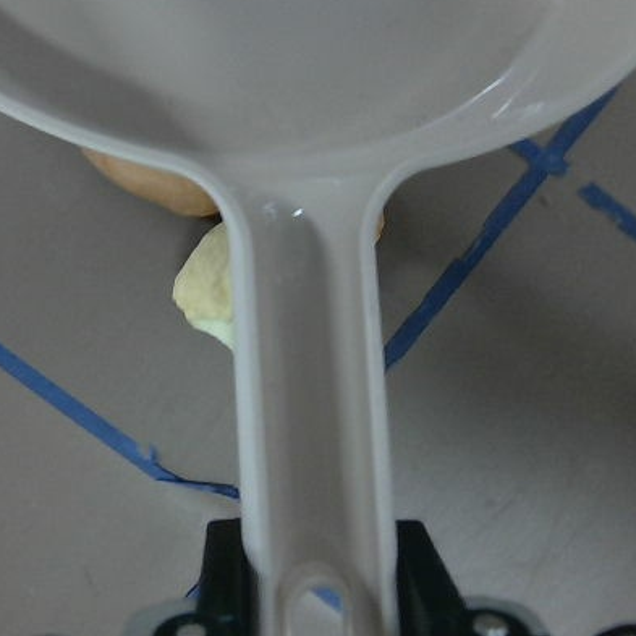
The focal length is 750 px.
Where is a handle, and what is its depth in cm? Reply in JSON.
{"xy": [319, 526], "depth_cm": 14.3}
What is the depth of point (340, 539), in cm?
14.2
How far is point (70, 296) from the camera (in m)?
0.374
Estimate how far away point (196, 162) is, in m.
0.158
